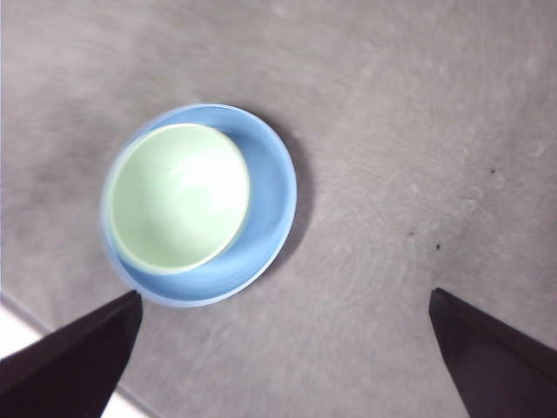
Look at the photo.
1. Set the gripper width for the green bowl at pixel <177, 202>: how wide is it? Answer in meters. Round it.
0.13m
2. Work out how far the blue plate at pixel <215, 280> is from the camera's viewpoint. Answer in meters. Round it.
0.37m
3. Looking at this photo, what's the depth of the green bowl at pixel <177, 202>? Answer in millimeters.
391mm
